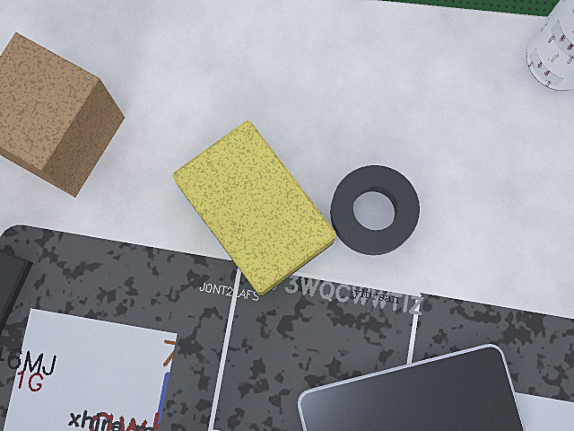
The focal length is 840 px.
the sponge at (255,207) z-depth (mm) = 583
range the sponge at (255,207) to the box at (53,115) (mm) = 148
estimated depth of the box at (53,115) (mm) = 539
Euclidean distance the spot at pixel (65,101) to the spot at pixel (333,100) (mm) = 201
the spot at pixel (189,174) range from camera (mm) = 587
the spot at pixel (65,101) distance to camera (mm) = 541
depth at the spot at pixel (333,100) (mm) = 634
